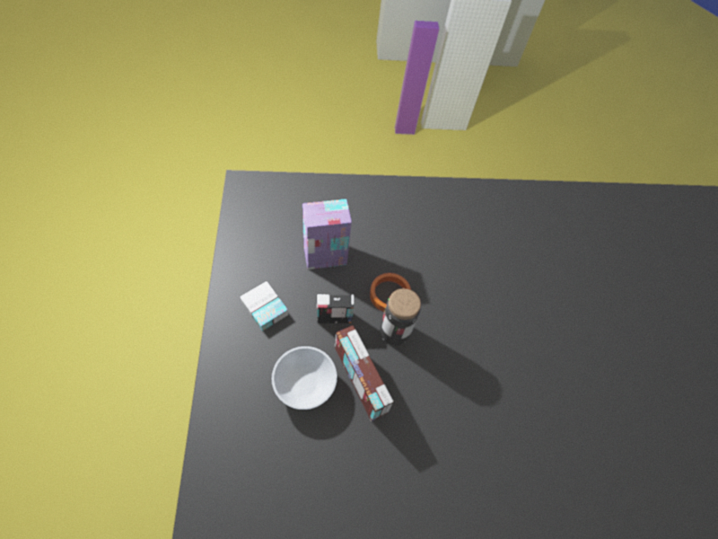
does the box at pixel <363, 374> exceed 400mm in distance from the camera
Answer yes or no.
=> yes
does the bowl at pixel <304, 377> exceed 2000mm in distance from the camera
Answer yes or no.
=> no
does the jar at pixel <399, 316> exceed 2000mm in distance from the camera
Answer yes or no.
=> no
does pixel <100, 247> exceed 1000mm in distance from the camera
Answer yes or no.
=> yes
